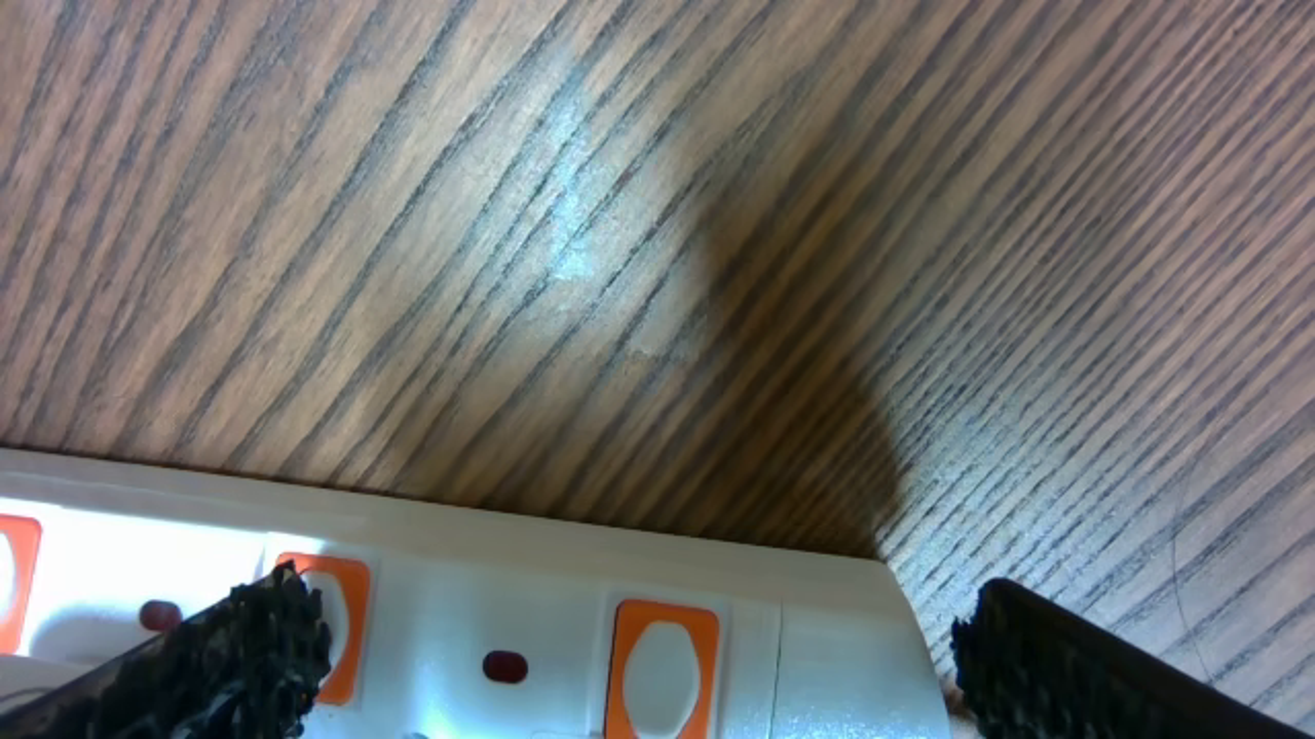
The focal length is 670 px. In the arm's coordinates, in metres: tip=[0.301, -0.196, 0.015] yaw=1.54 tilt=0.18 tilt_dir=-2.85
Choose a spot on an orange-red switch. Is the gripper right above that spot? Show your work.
Orange-red switch: pixel (664, 662)
Going straight down, the gripper lands at: (652, 591)
Error right in the picture ~ 0.002 m
Error up in the picture ~ -0.009 m
Picture right, in the arm's axes = (cos(yaw), sin(yaw)) = (cos(1.54), sin(1.54)) = (0.031, 1.000)
Picture up, in the arm's axes = (-sin(yaw), cos(yaw)) = (-1.000, 0.031)
Move = error right * picture right + error up * picture up = 0.002 * (0.031, 1.000) + (-0.009) * (-1.000, 0.031) = (0.009, 0.002) m
Goal = tip + move = (0.301, -0.196) + (0.009, 0.002) = (0.310, -0.194) m
Distance to move = sqrt(0.009**2 + 0.002**2) = 0.009 m
Lined up (within 0.02 m)? 0.009 < 0.02, so yes
